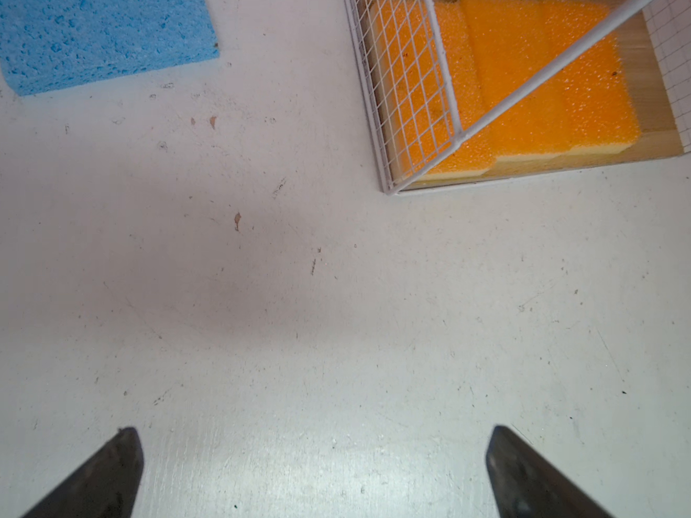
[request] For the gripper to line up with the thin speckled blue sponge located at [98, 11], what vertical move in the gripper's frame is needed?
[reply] Viewed through the wrist-mounted camera, the thin speckled blue sponge located at [98, 11] is displaced vertically from the gripper's boresight by 113 millimetres up.
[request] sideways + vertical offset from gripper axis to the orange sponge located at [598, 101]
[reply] The horizontal and vertical correction to target the orange sponge located at [598, 101] is 223 millimetres right and 62 millimetres up.
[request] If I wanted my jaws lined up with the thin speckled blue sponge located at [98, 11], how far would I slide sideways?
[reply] To be in line with the thin speckled blue sponge located at [98, 11], the fingertips should slide 128 millimetres left.
